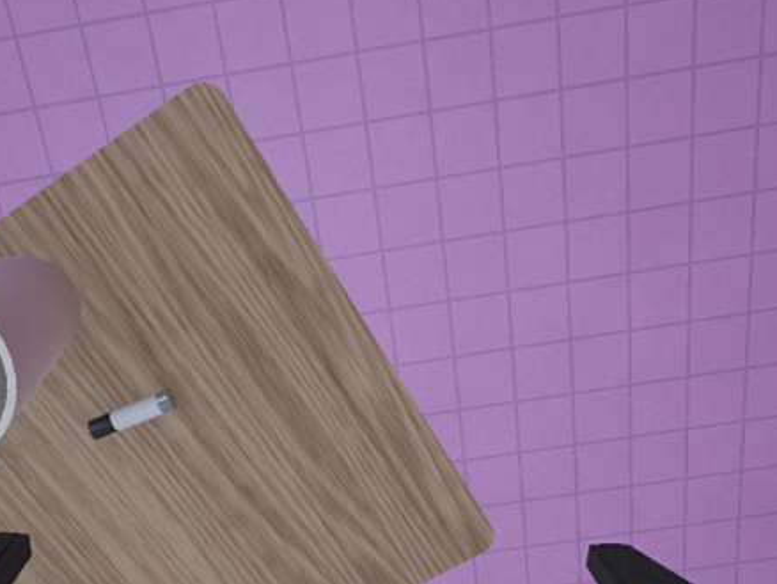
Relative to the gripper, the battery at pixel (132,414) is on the left.
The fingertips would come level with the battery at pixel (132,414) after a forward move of 22.2 centimetres.
